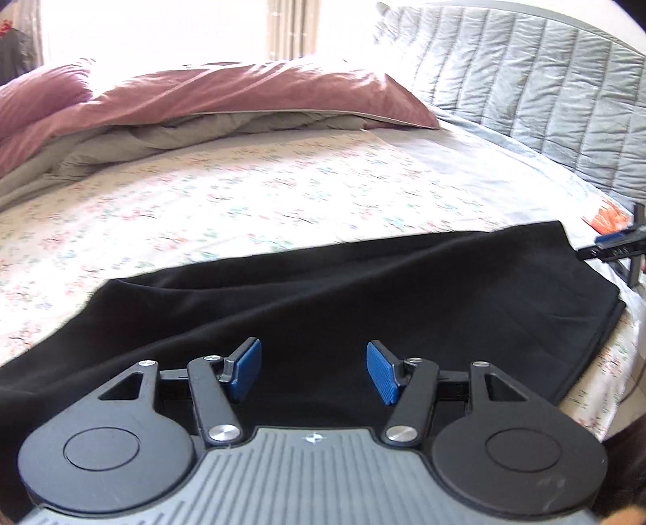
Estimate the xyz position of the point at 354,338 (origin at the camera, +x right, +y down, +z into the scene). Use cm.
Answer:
(3.3, 5.1, 23.7)

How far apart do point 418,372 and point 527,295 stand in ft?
0.974

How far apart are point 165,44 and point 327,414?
263.8 cm

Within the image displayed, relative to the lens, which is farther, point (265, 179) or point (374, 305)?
point (265, 179)

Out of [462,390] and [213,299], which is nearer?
[462,390]

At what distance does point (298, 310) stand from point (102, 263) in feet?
0.809

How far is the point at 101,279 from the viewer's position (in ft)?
0.894

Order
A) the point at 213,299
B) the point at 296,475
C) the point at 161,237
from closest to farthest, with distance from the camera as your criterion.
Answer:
the point at 296,475, the point at 213,299, the point at 161,237

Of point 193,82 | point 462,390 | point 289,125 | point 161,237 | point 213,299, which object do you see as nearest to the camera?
point 462,390

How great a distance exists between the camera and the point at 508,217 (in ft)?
1.505

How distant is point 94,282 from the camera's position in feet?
0.875

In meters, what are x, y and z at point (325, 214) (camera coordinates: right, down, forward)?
(0.016, -0.081, 0.397)

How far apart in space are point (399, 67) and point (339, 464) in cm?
164.5

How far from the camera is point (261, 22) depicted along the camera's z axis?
5.585 ft

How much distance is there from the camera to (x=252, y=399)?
19.1cm

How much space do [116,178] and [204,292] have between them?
1.419 feet

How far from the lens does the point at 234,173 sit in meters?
0.492

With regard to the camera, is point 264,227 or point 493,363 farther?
point 264,227

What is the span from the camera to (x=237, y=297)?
0.831 feet

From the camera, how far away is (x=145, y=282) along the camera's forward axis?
243 mm

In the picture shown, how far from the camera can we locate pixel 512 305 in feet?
0.899

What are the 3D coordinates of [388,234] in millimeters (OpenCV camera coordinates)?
(94, -51, 366)

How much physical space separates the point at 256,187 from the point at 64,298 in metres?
0.320
